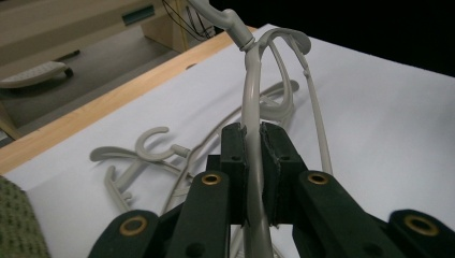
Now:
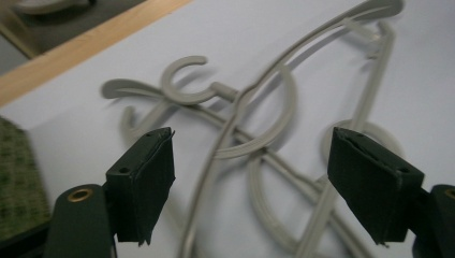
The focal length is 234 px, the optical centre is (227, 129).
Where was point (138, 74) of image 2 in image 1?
[118, 142]
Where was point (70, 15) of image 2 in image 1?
[46, 87]
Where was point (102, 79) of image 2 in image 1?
[90, 147]
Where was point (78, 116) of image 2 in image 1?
[70, 176]
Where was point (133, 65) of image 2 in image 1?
[114, 135]
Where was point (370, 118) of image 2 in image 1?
hidden
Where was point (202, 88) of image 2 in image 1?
[165, 149]
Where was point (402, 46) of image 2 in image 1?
[299, 112]
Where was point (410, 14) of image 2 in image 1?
[304, 91]
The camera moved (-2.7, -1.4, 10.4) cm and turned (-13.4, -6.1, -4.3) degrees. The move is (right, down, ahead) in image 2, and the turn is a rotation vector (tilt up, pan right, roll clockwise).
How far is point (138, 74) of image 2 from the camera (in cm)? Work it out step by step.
Match in image 1: (118, 142)
Lens distortion: small
Corrected for the turn = (118, 142) rotated by (13.4, 6.1, 4.3) degrees = (147, 80)
Parallax in x = 147 - 138 = 9 px, too small to triangulate
Depth ≈ 27.4 cm
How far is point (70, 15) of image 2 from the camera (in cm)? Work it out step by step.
Match in image 1: (46, 87)
Lens distortion: small
Corrected for the turn = (46, 87) rotated by (13.4, 6.1, 4.3) degrees = (77, 19)
Parallax in x = 77 - 70 = 7 px, too small to triangulate
Depth ≈ 146.4 cm
